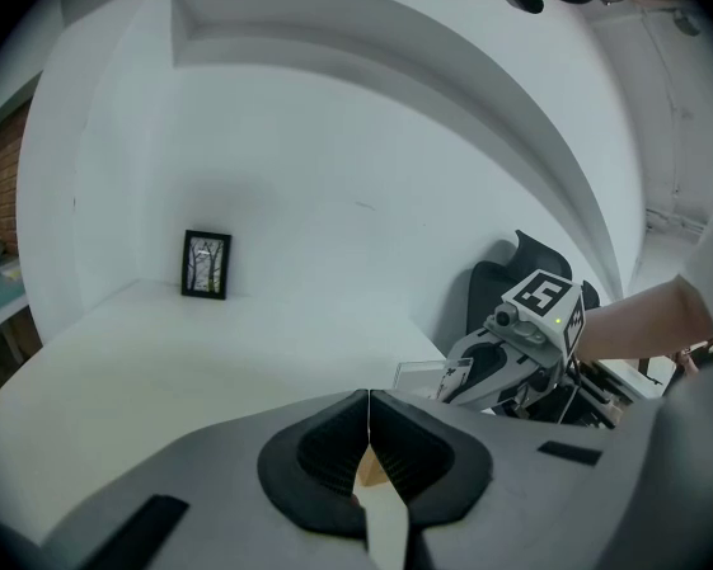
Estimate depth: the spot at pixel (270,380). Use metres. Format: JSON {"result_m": 0.252}
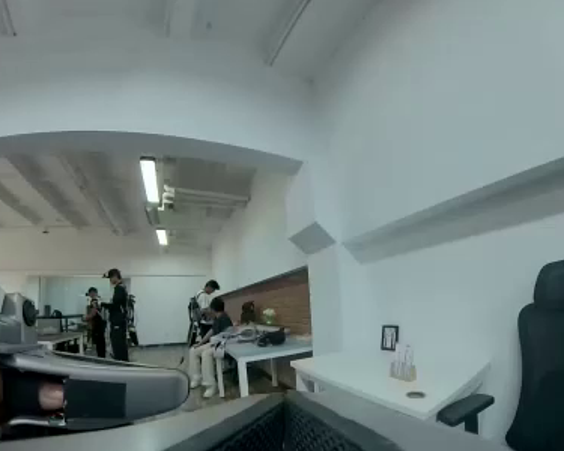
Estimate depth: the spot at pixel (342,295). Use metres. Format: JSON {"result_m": 1.393}
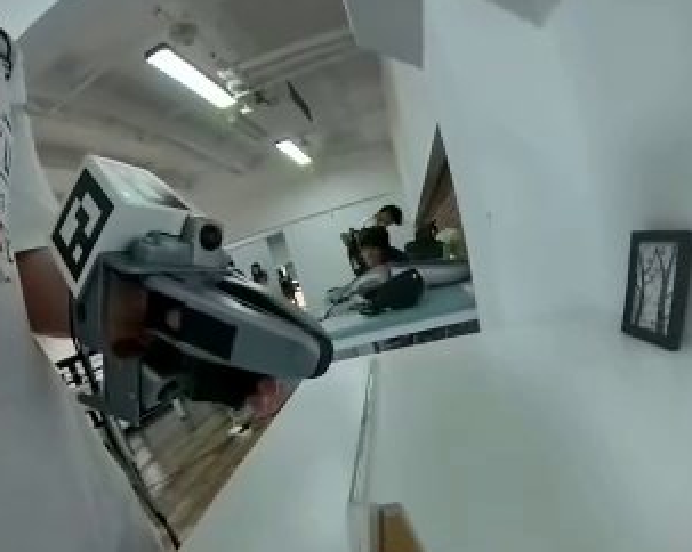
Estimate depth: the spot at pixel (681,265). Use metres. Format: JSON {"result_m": 0.337}
